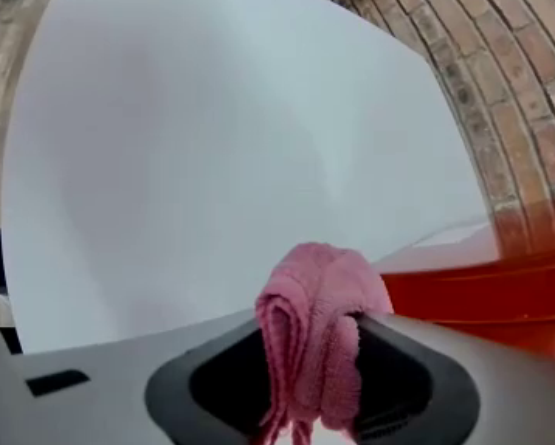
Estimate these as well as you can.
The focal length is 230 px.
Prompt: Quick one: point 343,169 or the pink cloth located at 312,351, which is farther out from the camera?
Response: point 343,169

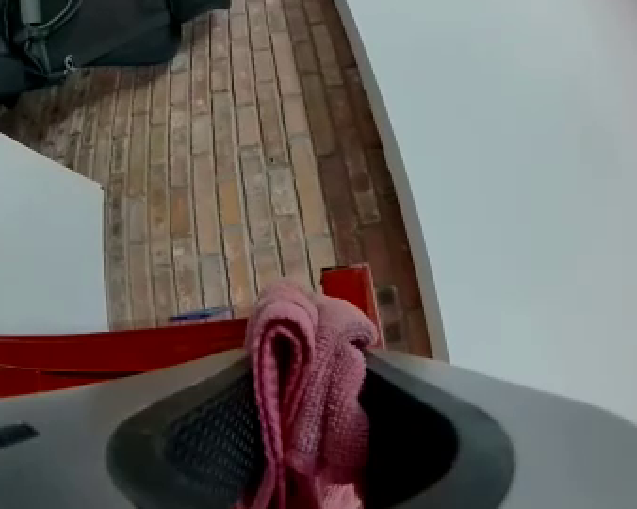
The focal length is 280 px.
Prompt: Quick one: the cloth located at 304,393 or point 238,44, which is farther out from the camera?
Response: point 238,44

